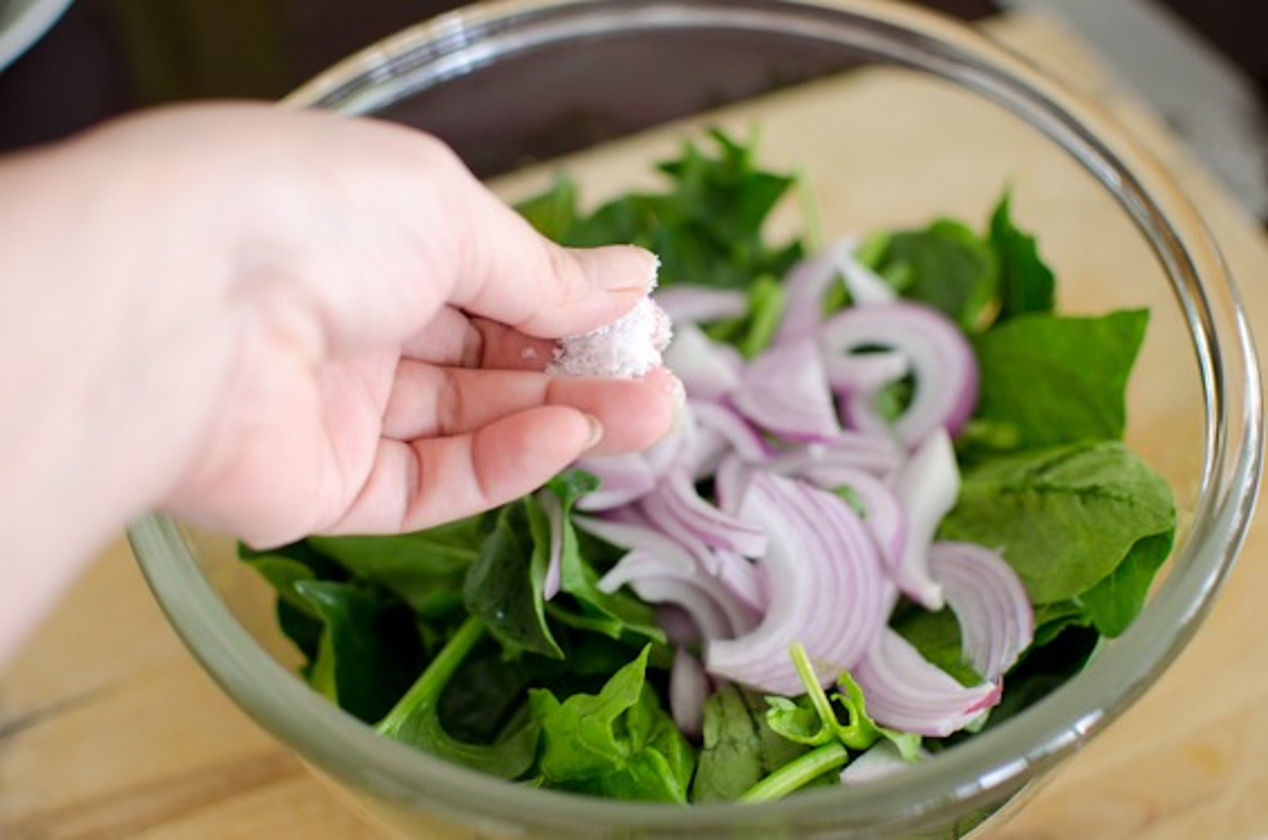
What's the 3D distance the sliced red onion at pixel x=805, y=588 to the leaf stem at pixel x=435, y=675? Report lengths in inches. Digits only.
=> 3.5
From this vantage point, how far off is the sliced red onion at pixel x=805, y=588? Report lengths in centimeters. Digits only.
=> 54.4
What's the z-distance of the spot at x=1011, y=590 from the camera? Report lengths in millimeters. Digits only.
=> 549
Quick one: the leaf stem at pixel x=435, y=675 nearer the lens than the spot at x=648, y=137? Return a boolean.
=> true
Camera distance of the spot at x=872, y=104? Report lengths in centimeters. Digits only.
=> 72.4
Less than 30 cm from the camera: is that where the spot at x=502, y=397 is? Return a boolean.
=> false
